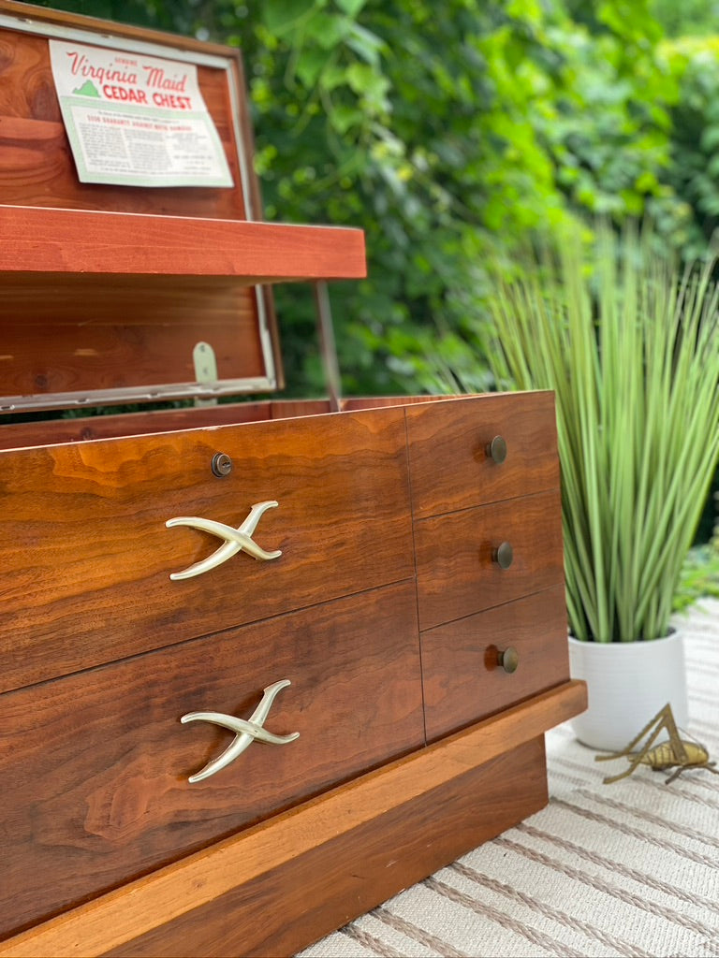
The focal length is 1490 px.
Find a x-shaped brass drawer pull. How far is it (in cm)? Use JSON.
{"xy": [241, 731], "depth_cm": 147.9}
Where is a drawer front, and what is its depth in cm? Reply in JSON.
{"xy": [477, 664], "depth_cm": 172.7}
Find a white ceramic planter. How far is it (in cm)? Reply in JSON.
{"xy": [627, 687], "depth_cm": 198.7}
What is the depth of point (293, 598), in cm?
153.4
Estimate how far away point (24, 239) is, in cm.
153.3
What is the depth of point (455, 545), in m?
1.697
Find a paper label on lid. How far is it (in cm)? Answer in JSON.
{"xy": [136, 118], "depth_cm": 187.6}
